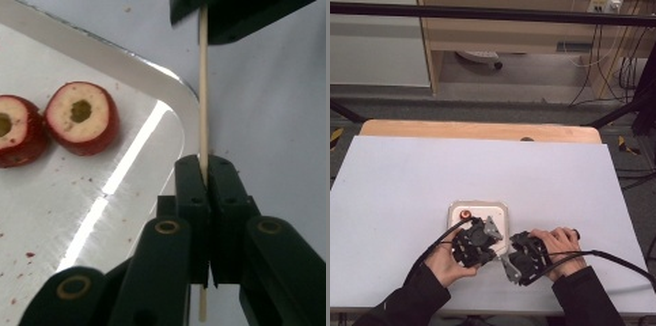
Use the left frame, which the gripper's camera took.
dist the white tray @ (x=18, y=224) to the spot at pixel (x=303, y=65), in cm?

15.8

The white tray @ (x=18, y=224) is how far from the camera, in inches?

5.2

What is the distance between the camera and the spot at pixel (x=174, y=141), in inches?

5.5

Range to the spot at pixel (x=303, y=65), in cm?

15.0

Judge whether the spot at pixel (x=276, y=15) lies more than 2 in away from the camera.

Yes.

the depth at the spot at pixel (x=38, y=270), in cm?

12.7

